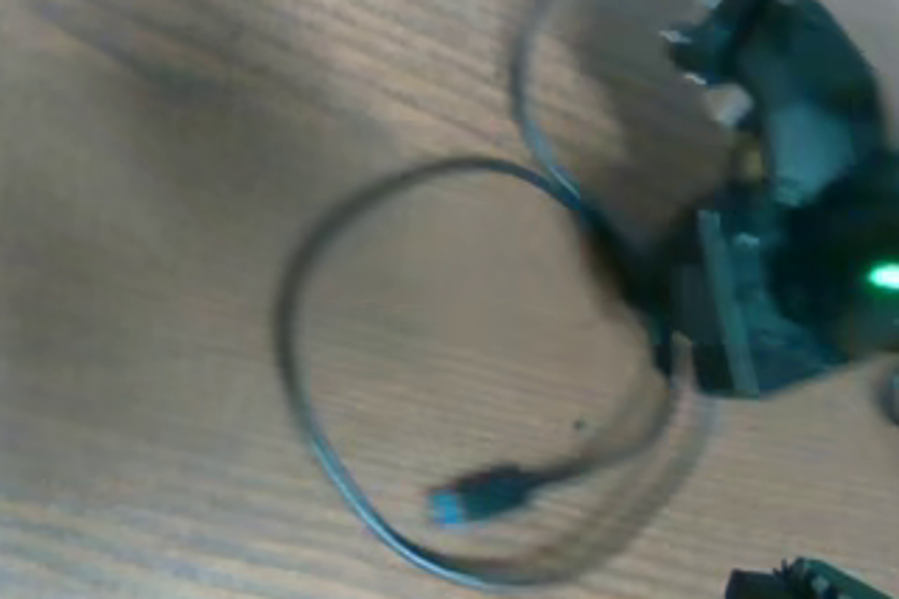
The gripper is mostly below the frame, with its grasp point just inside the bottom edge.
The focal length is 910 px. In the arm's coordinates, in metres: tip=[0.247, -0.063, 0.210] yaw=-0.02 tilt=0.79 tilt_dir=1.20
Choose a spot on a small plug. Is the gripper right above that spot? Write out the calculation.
Small plug: pixel (488, 491)
Where the gripper would land: (90, 544)
Gap right in the image: about 0.147 m
Gap up in the image: about 0.020 m
Image right, in the arm's axes = (cos(yaw), sin(yaw)) = (cos(-0.02), sin(-0.02)) = (1.000, -0.020)
Image up, in the arm's axes = (-sin(yaw), cos(yaw)) = (0.020, 1.000)
Move = gap right * image right + gap up * image up = 0.147 * (1.000, -0.020) + 0.020 * (0.020, 1.000) = (0.147, 0.017) m
New position = tip + move = (0.247, -0.063) + (0.147, 0.017) = (0.394, -0.046) m
Length of the move = sqrt(0.147^2 + 0.017^2) = 0.148 m
Lined up (within 0.02 m)? 0.148 >= 0.02, so no
